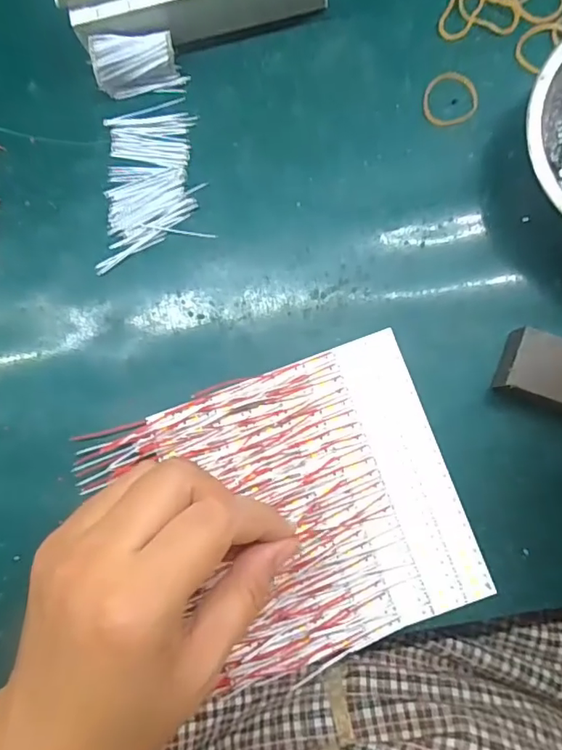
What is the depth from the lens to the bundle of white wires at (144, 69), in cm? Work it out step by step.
Edges: (94, 77), (188, 77)
Actual size parallel to the image plane ≈ 5.3 cm
Apparent size = 188 - 94 = 94 px
Focal length ≈ 530 px
Distance = focal length * actual size / apparent size = 530 * 5.3 / 94 = 29.9 cm
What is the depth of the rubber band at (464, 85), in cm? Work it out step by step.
Edges: (422, 99), (478, 99)
Actual size parallel to the image plane ≈ 3.1 cm
Apparent size = 478 - 422 = 56 px
Distance = focal length * actual size / apparent size = 530 * 3.1 / 56 = 29.3 cm
